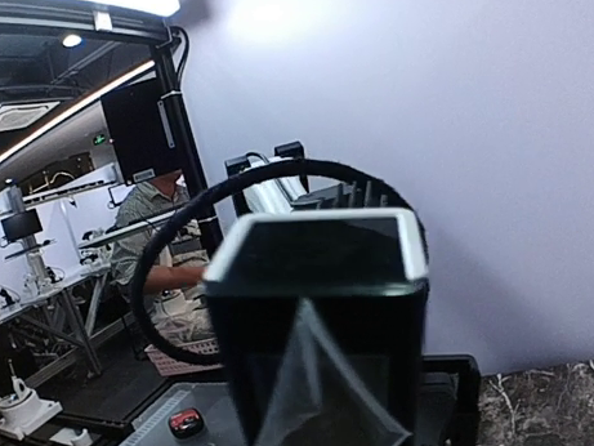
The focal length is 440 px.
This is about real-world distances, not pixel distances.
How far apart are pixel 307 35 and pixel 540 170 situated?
17.20 inches

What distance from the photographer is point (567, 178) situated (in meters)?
0.59

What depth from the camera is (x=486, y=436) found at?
52.6cm

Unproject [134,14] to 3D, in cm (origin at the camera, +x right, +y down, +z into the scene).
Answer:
(-28.0, -35.7, 66.9)

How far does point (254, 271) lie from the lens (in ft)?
0.23

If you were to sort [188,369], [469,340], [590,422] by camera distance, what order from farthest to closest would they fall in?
[188,369], [469,340], [590,422]

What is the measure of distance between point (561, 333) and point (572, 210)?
214mm

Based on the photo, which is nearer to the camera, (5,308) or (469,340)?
(469,340)

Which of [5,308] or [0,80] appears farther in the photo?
[0,80]

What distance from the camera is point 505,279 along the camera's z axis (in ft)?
2.19

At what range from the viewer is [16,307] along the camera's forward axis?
2.88m

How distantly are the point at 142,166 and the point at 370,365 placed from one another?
1.00m

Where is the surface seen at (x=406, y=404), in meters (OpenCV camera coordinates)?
(0.018, 0.030, 0.068)

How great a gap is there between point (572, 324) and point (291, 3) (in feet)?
2.38

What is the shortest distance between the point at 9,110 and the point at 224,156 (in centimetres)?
450.6

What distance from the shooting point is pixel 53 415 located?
0.89 m

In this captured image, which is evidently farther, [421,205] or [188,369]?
[188,369]

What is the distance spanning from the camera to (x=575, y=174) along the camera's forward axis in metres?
0.59

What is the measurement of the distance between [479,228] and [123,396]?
276.8 cm

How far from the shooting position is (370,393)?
0.07m

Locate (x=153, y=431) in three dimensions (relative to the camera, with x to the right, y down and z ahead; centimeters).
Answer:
(-29.1, 41.2, 78.6)

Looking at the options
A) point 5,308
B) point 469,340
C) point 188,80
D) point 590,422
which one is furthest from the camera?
point 5,308

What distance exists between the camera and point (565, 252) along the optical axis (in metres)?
0.62
